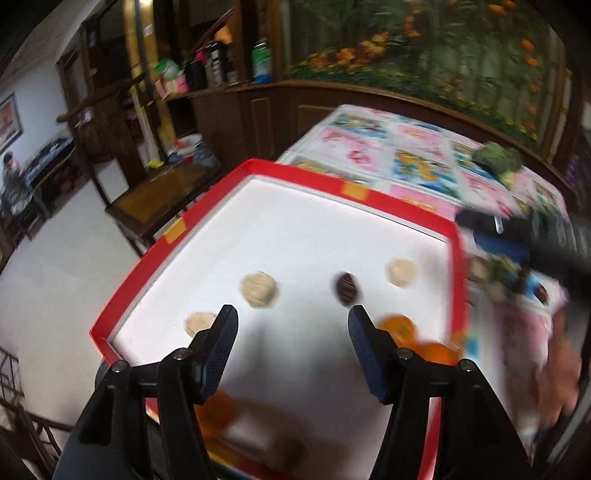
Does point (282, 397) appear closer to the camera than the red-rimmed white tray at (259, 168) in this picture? yep
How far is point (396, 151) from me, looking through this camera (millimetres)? Point (396, 151) sits about 369 mm away.
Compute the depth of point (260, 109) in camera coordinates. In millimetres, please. It's roughly 1210 mm from the lens.
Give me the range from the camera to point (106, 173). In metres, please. It's roughly 2.114 m from the lens.
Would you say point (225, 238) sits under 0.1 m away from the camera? nope
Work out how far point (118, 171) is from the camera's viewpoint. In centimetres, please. Point (118, 171) sits about 205.8 cm away.
